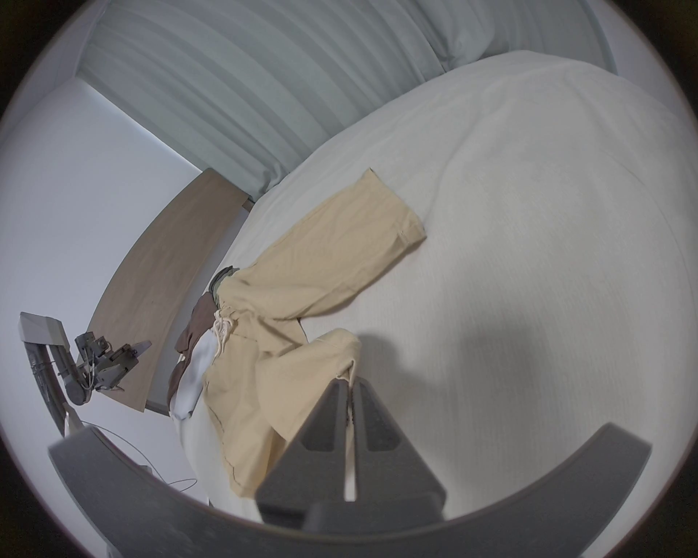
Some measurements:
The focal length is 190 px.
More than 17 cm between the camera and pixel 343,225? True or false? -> True.
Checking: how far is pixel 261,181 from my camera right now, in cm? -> 116.3 cm.
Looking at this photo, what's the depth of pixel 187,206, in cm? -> 91.3 cm.
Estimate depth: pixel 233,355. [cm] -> 29.6 cm.
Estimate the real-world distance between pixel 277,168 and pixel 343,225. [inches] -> 47.1 in.
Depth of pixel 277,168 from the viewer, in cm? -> 112.3 cm.
